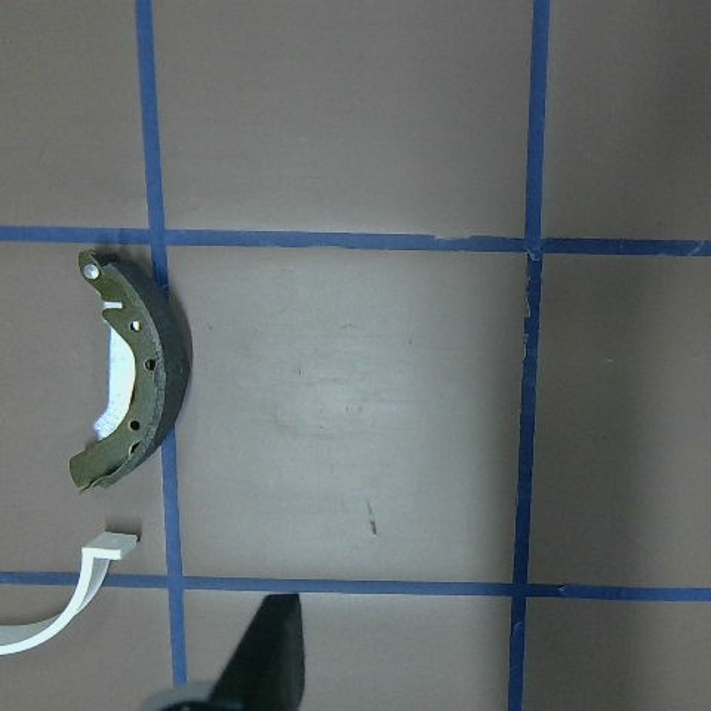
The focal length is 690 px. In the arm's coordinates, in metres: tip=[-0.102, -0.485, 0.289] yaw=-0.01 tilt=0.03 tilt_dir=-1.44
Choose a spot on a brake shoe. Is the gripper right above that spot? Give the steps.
Brake shoe: pixel (141, 372)
Where the gripper would land: (474, 383)
Error right in the picture ≈ -0.211 m
Error up in the picture ≈ 0.014 m
Picture right, in the arm's axes = (cos(yaw), sin(yaw)) = (cos(-0.01), sin(-0.01)) = (1.000, -0.010)
Picture up, in the arm's axes = (-sin(yaw), cos(yaw)) = (0.010, 1.000)
Move = error right · picture right + error up · picture up = -0.211 · (1.000, -0.010) + 0.014 · (0.010, 1.000) = (-0.211, 0.016) m
Goal = tip + move = (-0.102, -0.485) + (-0.211, 0.016) = (-0.313, -0.469) m
Length of the move = √((-0.211)² + 0.016²) = 0.212 m
Lined up (within 0.02 m)? 0.212 ≥ 0.02, so no
